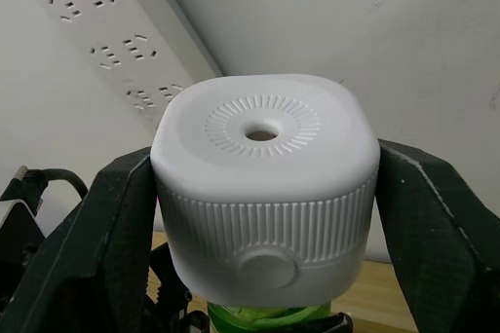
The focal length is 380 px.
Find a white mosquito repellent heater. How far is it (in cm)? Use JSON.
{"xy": [264, 161], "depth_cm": 8.6}
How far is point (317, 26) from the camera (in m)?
0.22
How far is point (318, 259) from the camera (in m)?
0.09
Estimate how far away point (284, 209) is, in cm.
7.9
